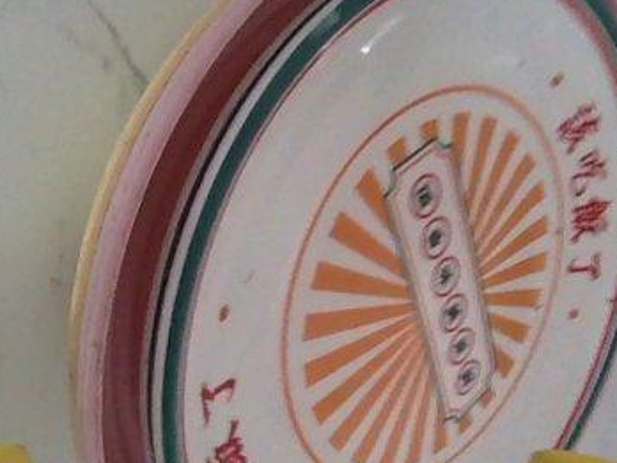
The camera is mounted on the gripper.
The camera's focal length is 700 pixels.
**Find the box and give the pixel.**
No box visible

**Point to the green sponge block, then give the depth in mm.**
Green sponge block not visible

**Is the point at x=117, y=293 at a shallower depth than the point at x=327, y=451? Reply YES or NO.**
YES

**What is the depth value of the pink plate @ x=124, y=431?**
123 millimetres

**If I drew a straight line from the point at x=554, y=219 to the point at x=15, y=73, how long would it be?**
157 millimetres

